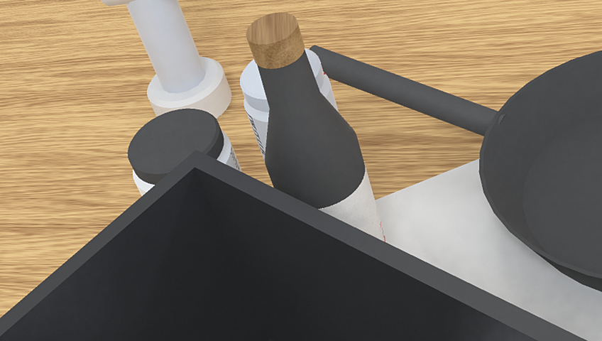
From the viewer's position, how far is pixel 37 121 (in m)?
0.946

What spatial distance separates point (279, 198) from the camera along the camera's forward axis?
0.523 meters

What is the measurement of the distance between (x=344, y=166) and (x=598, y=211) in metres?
0.214

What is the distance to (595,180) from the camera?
2.299ft

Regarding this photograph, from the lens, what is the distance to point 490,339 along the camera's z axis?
44.5 cm

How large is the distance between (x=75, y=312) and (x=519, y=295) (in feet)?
0.975

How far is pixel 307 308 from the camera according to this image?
0.584m

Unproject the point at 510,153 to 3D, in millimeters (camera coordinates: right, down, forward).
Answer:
(157, -12, 716)

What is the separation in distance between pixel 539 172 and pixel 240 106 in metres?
0.292

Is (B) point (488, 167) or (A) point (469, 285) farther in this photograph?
(B) point (488, 167)

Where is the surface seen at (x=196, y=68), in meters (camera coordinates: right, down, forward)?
(-0.093, -0.091, 0.855)

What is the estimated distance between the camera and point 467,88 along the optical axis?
0.820m

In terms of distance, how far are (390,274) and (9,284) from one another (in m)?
0.420

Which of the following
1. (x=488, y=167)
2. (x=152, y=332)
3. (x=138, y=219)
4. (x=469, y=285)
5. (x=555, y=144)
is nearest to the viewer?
(x=469, y=285)

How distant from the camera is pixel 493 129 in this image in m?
0.709

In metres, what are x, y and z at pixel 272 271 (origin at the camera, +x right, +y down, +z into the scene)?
(-0.018, 0.061, 0.583)

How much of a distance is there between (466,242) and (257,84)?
194mm

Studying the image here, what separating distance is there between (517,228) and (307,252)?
19.0 cm

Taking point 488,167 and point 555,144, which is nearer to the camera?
point 488,167

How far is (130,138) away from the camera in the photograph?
34.96 inches

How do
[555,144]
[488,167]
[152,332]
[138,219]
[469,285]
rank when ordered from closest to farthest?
[469,285] < [138,219] < [152,332] < [488,167] < [555,144]

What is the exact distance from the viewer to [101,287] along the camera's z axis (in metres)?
0.539

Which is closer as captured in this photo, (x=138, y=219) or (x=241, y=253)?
(x=138, y=219)
